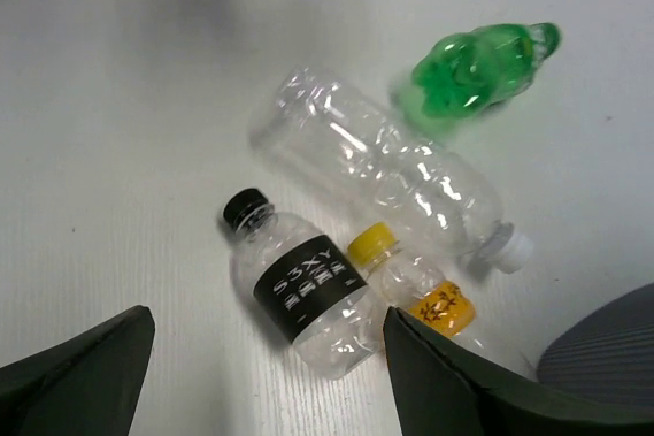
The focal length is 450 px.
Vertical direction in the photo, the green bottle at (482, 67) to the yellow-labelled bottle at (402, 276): down.
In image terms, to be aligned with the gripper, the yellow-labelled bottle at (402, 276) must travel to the left.
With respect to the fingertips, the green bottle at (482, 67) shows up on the right side of the frame.
